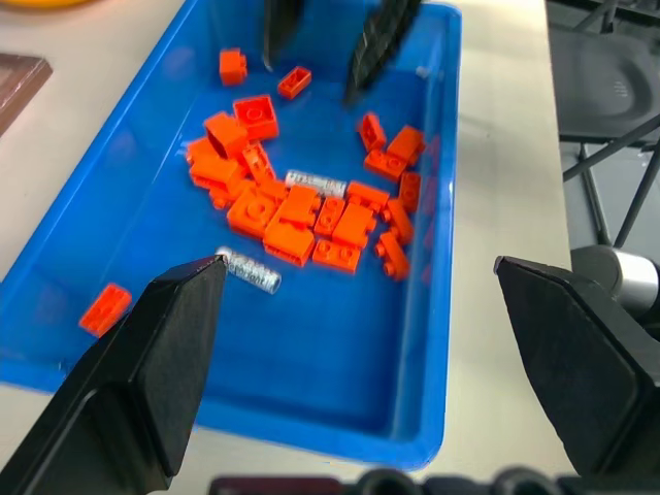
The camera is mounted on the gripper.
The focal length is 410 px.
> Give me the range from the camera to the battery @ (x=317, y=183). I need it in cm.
~29.2 cm.
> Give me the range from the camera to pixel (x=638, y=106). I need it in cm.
~88.5 cm.
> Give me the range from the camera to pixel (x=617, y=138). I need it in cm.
~85.0 cm.
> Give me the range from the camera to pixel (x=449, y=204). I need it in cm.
~23.0 cm.
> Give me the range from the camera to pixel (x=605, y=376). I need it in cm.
~6.4 cm.
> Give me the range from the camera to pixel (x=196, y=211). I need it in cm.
~29.1 cm.
